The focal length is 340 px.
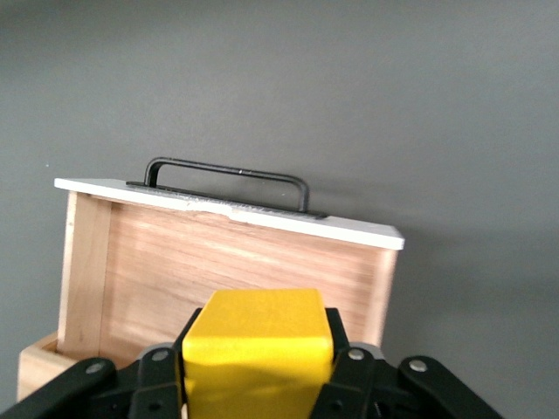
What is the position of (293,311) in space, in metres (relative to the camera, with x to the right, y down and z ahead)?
(0.005, 0.038, 0.128)

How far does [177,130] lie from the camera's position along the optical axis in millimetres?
469

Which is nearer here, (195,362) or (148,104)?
(195,362)

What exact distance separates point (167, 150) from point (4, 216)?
12.64 inches

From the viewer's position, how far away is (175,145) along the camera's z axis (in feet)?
1.553

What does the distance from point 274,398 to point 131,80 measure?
48.6 centimetres

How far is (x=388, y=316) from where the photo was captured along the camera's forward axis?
443mm

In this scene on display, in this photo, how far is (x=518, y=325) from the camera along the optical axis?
1.350 ft

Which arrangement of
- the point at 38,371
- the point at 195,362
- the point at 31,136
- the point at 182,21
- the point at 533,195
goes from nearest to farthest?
the point at 195,362 → the point at 38,371 → the point at 533,195 → the point at 182,21 → the point at 31,136

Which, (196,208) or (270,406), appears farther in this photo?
(196,208)

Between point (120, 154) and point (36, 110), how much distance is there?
159 millimetres

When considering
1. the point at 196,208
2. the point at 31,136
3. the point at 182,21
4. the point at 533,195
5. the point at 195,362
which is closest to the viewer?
the point at 195,362

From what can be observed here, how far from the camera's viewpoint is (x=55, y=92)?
0.502 metres

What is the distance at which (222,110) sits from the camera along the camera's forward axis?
1.482 feet

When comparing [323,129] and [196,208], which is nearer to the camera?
[196,208]

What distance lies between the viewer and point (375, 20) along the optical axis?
39.7cm

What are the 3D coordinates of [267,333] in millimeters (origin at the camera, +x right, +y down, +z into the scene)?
(-5, 41, 112)

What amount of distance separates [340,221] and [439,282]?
0.655 ft

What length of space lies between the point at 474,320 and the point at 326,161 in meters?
0.274

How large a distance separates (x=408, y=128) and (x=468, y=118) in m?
0.067

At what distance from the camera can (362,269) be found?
336 millimetres

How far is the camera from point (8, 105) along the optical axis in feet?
1.717

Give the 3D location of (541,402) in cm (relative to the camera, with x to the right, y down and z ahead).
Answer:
(32.4, 23.9, 41.9)
